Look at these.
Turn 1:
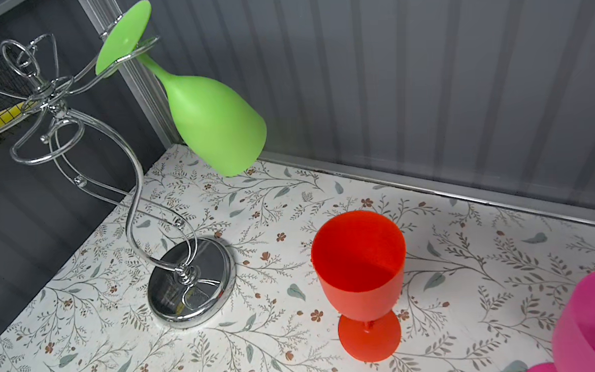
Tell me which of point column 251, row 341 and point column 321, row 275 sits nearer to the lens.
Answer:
point column 321, row 275
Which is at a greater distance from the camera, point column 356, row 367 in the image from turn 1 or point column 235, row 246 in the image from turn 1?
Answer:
point column 235, row 246 in the image from turn 1
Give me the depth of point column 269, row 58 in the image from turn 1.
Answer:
22.7 inches
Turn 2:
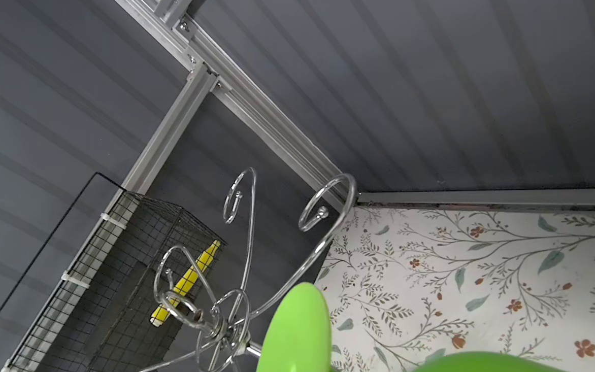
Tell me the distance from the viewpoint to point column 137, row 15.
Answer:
20.1 inches
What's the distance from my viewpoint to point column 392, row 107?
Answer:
19.7 inches
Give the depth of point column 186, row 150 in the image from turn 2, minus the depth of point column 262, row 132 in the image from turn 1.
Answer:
6.4 inches
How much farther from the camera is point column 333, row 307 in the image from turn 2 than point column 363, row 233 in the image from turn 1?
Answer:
9.7 inches
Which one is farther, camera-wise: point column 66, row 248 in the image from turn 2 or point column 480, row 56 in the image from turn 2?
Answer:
point column 66, row 248 in the image from turn 2
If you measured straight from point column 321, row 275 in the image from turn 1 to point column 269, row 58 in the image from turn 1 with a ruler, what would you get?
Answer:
15.5 inches
